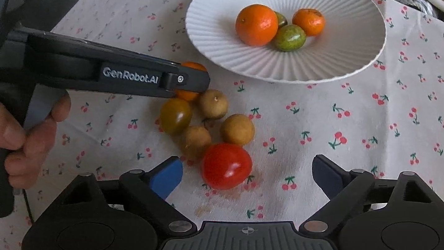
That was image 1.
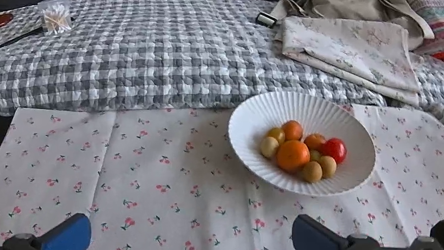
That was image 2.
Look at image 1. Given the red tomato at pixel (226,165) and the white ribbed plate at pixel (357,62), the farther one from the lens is the white ribbed plate.
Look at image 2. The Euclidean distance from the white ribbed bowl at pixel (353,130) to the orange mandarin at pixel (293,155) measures 13.6cm.
